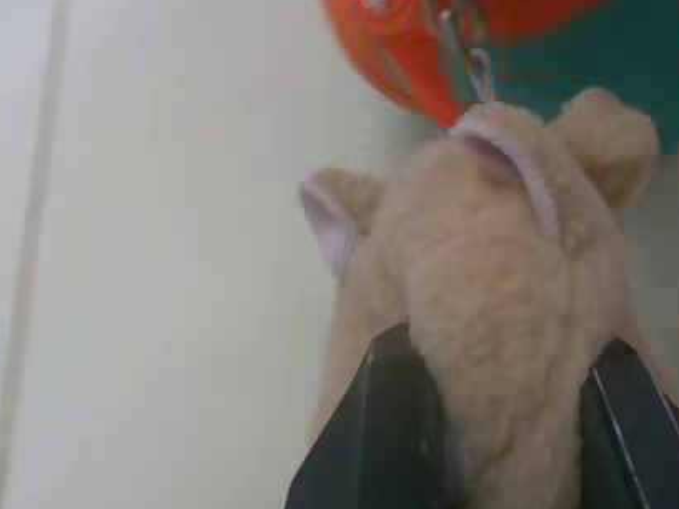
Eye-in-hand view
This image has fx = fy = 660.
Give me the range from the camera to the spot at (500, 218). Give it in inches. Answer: Approximately 3.2 in.
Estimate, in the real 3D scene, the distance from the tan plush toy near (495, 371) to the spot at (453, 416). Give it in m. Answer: Approximately 0.007 m.
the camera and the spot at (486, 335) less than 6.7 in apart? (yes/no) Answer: Yes.
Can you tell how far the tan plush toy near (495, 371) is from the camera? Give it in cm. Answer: Approximately 6.9 cm.
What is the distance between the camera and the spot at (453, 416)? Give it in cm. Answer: Approximately 6.8 cm.
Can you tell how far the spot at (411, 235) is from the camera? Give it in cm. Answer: Approximately 8.8 cm.
